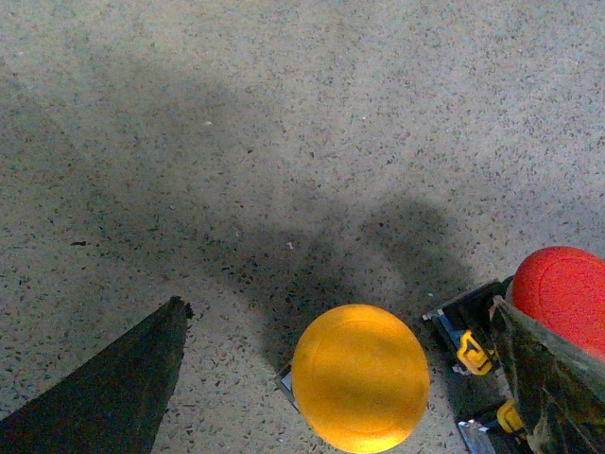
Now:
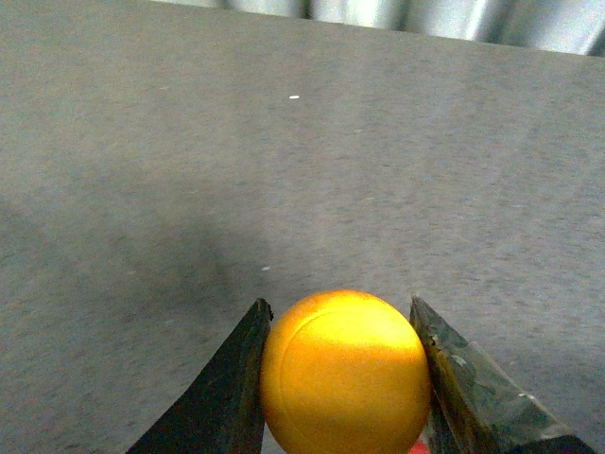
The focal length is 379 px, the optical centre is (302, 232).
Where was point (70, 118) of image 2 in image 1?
out of view
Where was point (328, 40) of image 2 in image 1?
out of view
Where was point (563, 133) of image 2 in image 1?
out of view
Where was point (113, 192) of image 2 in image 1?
out of view
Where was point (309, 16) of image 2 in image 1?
out of view
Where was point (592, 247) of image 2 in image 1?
out of view
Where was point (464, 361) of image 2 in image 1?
on the gripper
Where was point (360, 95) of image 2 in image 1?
out of view
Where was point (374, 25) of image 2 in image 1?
out of view
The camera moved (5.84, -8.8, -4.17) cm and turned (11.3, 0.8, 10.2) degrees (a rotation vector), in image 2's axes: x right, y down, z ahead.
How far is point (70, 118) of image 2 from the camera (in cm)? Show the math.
Match in image 1: out of view, so can't triangulate
Estimated depth ≈ 40.3 cm
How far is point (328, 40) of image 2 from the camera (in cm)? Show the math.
Match in image 1: out of view, so can't triangulate
Estimated depth ≈ 49.5 cm
